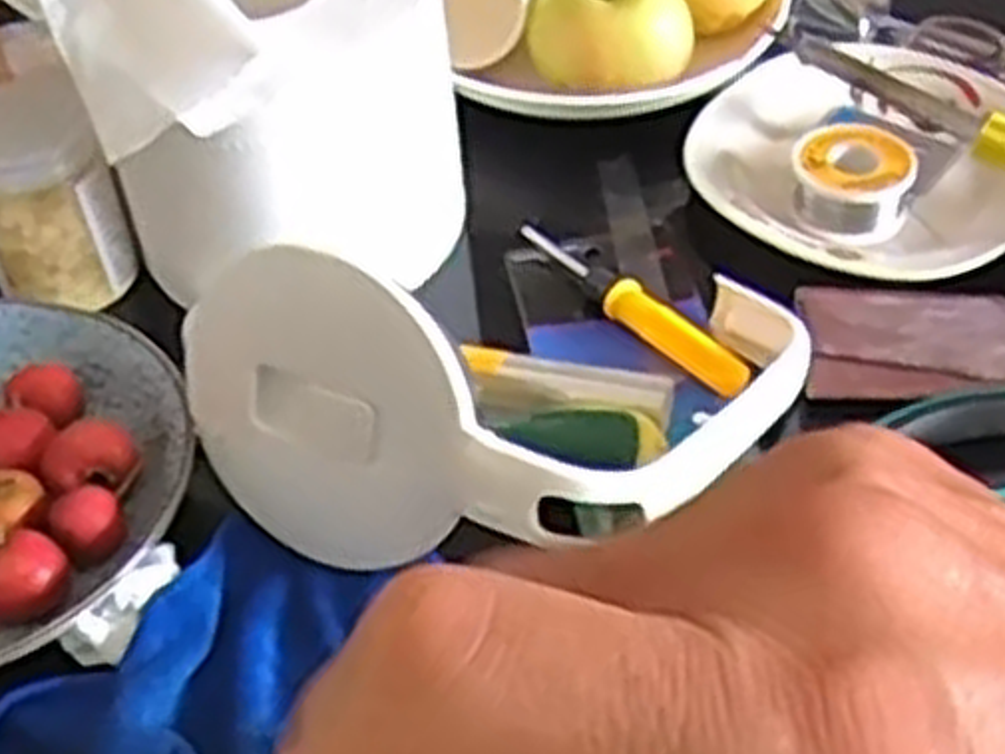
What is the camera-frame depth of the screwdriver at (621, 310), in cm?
61.0
